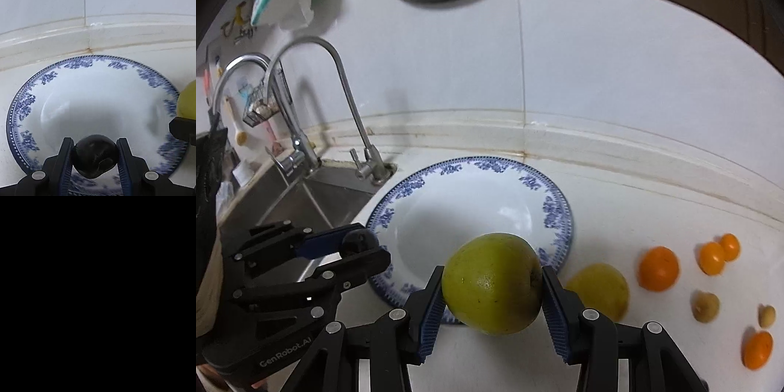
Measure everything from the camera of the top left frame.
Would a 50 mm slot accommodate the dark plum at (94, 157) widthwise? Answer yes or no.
Yes
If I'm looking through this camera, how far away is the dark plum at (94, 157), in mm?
About 98 mm
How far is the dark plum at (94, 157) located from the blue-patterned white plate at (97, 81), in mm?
About 158 mm
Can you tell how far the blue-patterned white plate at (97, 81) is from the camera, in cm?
About 24.5 cm
